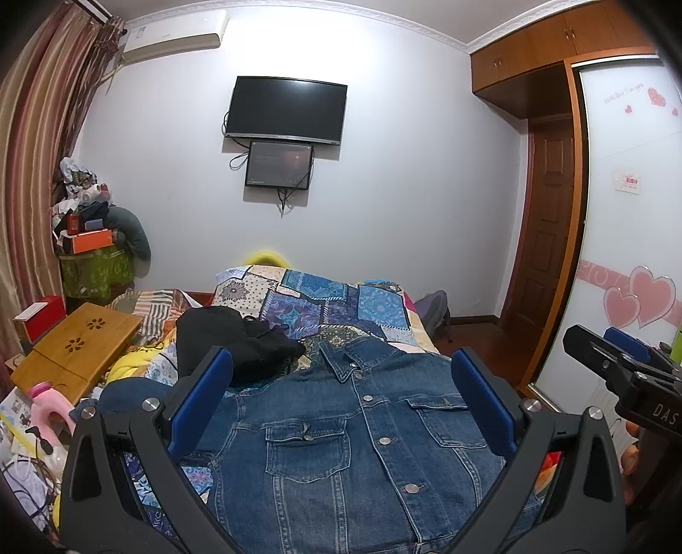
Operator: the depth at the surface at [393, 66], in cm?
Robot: about 140.8cm
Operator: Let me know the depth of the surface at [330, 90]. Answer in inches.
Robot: about 53.0in
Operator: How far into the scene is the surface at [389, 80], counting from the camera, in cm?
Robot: about 144.1cm
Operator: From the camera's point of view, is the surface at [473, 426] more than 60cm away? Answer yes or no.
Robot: no
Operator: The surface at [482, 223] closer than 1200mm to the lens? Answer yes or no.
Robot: no
